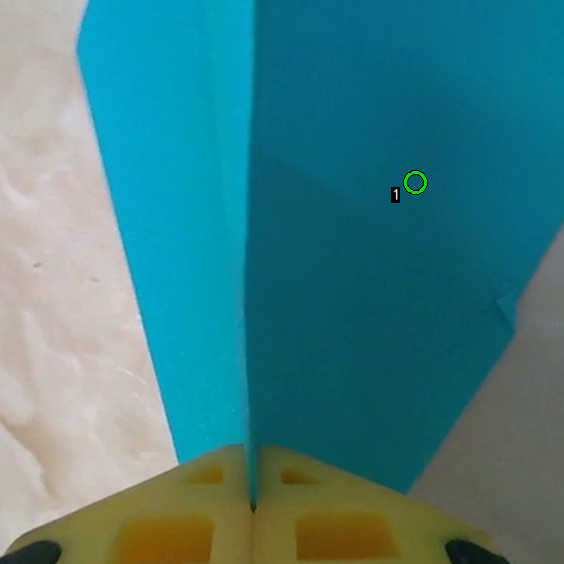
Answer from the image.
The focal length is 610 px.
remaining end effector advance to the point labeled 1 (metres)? 0.020
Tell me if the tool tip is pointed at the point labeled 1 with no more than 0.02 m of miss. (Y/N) N
